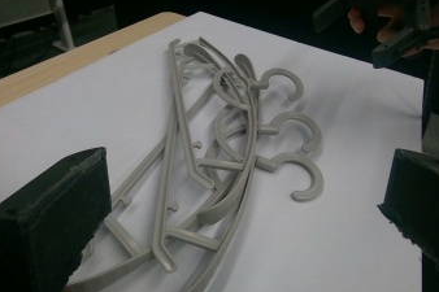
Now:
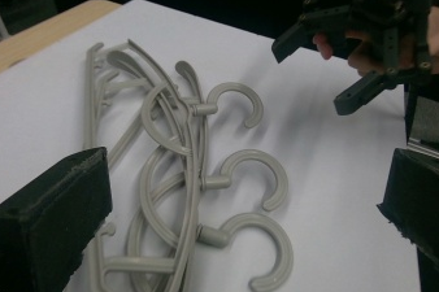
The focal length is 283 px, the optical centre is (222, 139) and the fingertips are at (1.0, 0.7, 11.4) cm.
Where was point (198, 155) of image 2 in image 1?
[255, 112]
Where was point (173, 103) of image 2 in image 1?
[235, 80]
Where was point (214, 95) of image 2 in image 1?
[266, 76]
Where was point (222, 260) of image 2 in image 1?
[272, 180]
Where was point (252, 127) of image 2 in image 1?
[295, 100]
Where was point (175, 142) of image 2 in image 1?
[239, 103]
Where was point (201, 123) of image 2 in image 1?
[256, 96]
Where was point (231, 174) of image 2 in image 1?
[279, 127]
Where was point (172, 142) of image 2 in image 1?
[236, 102]
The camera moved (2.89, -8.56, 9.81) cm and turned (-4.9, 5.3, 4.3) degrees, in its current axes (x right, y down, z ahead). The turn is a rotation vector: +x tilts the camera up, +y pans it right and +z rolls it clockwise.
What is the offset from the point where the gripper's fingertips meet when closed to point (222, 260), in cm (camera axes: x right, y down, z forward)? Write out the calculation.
Match in image 1: (272, 180)
Lens distortion: small
Corrected for the turn = (272, 180) rotated by (4.9, -5.3, -4.3) degrees = (247, 152)
Disparity in y = 152 − 260 = -108 px
Pixels from centre = 152 − 139 = 13 px
Depth = (focal length × move down − pixels from centre × move ahead) ÷ disparity = (283 × (-8.56) − 13 × 9.81) ÷ (-108) = (-2422.48 − 127.53) ÷ (-108) = -2550.01 ÷ (-108) = 23.6 cm
Right of the camera = (x − centre x) × depth ÷ focal length = (222 − 222) × 23.6 ÷ 283 = 0.0 cm
Down from the camera = (y − centre y) × depth ÷ focal length = (260 − 139) × 23.6 ÷ 283 = 10.1 cm
Offset = (right, down, depth) − fingertips = (0.0, 10.1, 23.6) − (1.0, 0.7, 11.4) = (-1.0, 9.4, 12.2) cm
Would the fingertips close on that exact spot? no
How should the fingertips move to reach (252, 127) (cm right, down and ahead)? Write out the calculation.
Match in image 1: (295, 100)
Lens distortion: small
Corrected for the turn = (295, 100) rotated by (4.9, -5.3, -4.3) degrees = (265, 72)
Disparity in y = 72 − 127 = -55 px
Pixels from centre = 72 − 139 = -67 px
Depth = (focal length × move down − pixels from centre × move ahead) ÷ disparity = (283 × (-8.56) − (-67) × 9.81) ÷ (-55) = (-2422.48 − (-657.27)) ÷ (-55) = -1765.21 ÷ (-55) = 32.1 cm
Right of the camera = (x − centre x) × depth ÷ focal length = (252 − 222) × 32.1 ÷ 283 = 3.4 cm
Down from the camera = (y − centre y) × depth ÷ focal length = (127 − 139) × 32.1 ÷ 283 = -1.4 cm
Offset = (right, down, depth) − fingertips = (3.4, -1.4, 32.1) − (1.0, 0.7, 11.4) = (2.4, -2.1, 20.7) cm
Would the fingertips close on that exact spot? no
